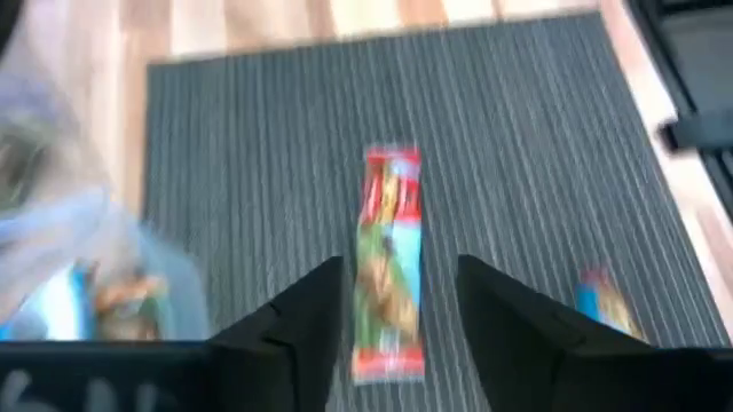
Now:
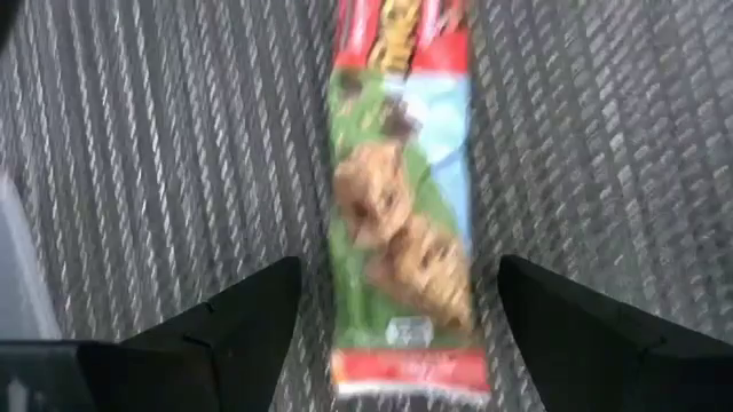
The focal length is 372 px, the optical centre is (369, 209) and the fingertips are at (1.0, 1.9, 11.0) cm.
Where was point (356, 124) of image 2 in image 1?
[368, 248]
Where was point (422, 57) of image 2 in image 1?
[399, 220]
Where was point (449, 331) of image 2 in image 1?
[407, 341]
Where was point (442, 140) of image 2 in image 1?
[408, 254]
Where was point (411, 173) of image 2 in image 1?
[393, 267]
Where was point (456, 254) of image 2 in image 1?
[411, 305]
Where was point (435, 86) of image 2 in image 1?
[405, 232]
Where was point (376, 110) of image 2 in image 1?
[378, 243]
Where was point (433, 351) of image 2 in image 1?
[400, 354]
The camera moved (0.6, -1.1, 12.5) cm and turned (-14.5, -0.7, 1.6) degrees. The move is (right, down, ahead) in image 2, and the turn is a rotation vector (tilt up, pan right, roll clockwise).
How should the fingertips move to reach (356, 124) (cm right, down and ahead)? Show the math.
Match in image 1: (368, 248)
Lens distortion: small
With the camera's turn undone = (368, 248) rotated by (14.5, 0.7, -1.6) degrees = (372, 153)
Shift in y = 153 - 124 = 29 px
Pixels from centre = 153 - 209 = -56 px
Depth = (focal length · move down - pixels from centre · move ahead) / shift = (372 · (-1.1) - (-56) · 12.5) / 29 = (-409.2 - (-700)) / 29 = 290.8 / 29 = 10.0 cm
Right of the camera = (x - centre x) · depth / focal length = (356 - 369) · 10.0 / 372 = -0.3 cm
Down from the camera = (y - centre y) · depth / focal length = (124 - 209) · 10.0 / 372 = -2.3 cm
Offset = (right, down, depth) - fingertips = (-0.3, -2.3, 10.0) - (1.0, 1.9, 11.0) = (-1.3, -4.2, -1.0) cm
Between the fingers? no
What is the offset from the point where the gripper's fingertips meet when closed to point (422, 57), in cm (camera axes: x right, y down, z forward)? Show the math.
Match in image 1: (399, 220)
Lens distortion: small
With the camera's turn undone = (399, 220) rotated by (14.5, 0.7, -1.6) degrees = (403, 123)
Shift in y = 123 - 57 = 66 px
Pixels from centre = 123 - 209 = -86 px
Depth = (focal length · move down - pixels from centre · move ahead) / shift = (372 · (-1.1) - (-86) · 12.5) / 66 = (-409.2 - (-1075)) / 66 = 665.8 / 66 = 10.1 cm
Right of the camera = (x - centre x) · depth / focal length = (422 - 369) · 10.1 / 372 = 1.4 cm
Down from the camera = (y - centre y) · depth / focal length = (57 - 209) · 10.1 / 372 = -4.1 cm
Offset = (right, down, depth) - fingertips = (1.4, -4.1, 10.1) - (1.0, 1.9, 11.0) = (0.4, -6.0, -0.9) cm
Between the fingers? no
